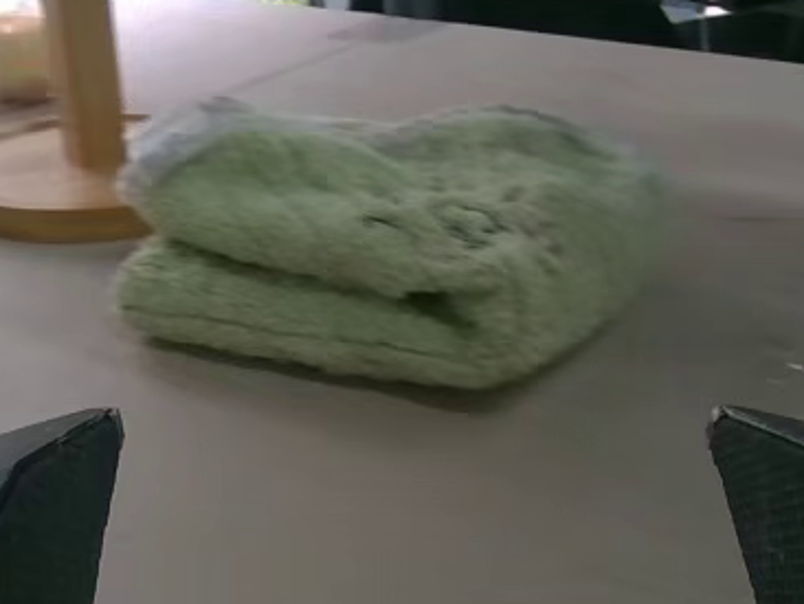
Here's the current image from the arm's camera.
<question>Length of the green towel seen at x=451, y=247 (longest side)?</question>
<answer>Roughly 15.3 cm.</answer>
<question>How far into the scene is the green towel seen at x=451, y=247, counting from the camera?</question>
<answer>Depth: 23.7 cm.</answer>
